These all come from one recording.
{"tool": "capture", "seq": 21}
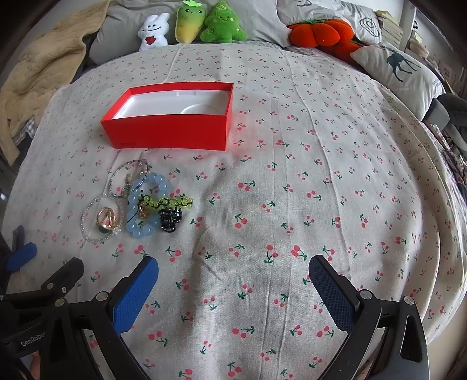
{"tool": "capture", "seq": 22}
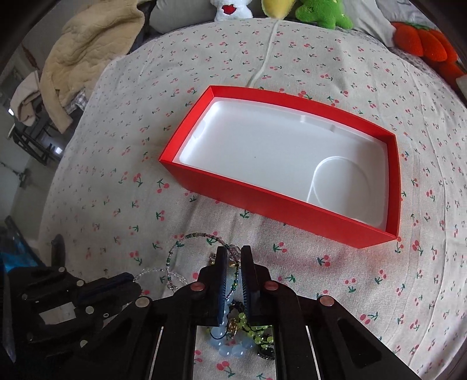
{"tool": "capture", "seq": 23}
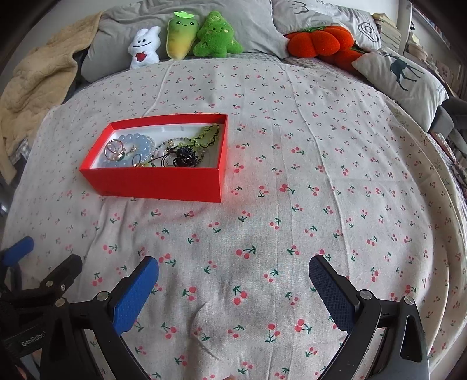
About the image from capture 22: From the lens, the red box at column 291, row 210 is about 10.8 cm away.
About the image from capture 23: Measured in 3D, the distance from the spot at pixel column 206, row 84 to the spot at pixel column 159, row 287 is 36.6 cm.
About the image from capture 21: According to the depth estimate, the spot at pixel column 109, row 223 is 16.8 cm from the camera.
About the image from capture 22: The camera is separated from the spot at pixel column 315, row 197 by 11.7 cm.
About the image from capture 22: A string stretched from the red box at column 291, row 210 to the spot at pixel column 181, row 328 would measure 8.9 cm.
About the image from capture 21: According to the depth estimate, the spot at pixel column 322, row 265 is 8.7 cm from the camera.
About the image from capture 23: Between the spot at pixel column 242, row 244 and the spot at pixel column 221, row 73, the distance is 36.2 cm.
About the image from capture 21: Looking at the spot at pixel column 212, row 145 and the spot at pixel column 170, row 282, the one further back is the spot at pixel column 212, row 145.
